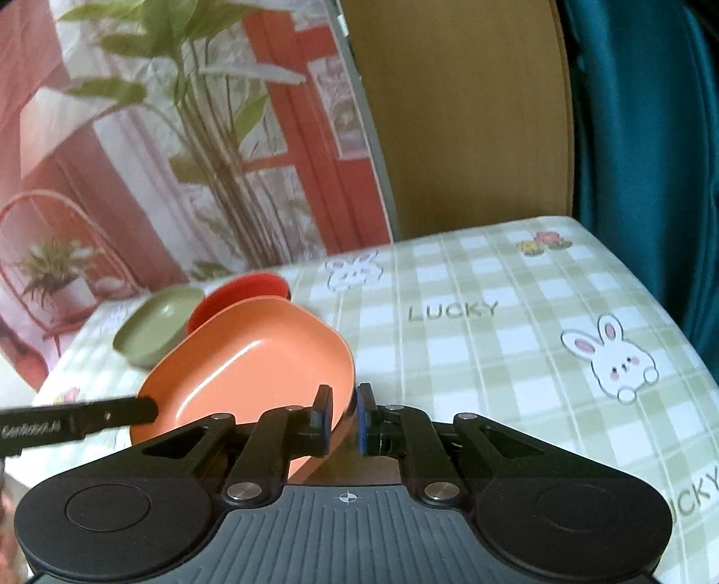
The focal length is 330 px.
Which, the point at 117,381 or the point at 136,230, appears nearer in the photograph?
the point at 117,381

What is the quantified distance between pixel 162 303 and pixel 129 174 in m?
0.222

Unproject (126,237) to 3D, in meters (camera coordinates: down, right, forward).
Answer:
(-0.138, -0.403, 0.515)

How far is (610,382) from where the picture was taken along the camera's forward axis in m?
0.204

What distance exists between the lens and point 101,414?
0.144 m

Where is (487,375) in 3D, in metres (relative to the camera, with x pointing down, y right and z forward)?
(0.051, 0.117, 0.255)

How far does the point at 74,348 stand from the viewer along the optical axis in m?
0.487

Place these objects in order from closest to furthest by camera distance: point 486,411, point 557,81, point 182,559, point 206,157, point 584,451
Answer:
point 182,559 → point 584,451 → point 486,411 → point 557,81 → point 206,157

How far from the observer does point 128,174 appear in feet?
1.395

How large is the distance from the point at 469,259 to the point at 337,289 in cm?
16.5

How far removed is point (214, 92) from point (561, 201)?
0.526 metres

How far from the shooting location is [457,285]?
1.150 feet

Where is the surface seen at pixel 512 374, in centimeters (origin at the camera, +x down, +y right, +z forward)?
(5.1, 13.7, 24.7)

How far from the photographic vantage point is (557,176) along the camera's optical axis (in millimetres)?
394

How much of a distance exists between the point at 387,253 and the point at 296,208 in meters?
0.152

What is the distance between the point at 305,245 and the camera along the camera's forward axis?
523 millimetres

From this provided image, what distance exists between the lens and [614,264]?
30.9 centimetres

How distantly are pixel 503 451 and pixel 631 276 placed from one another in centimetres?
37.5

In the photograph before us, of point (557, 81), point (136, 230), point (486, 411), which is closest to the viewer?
point (486, 411)

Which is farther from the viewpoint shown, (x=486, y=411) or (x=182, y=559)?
(x=486, y=411)

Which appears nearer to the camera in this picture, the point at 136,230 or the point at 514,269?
the point at 514,269

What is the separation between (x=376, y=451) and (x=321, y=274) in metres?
0.363

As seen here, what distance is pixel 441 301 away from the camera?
0.339 metres
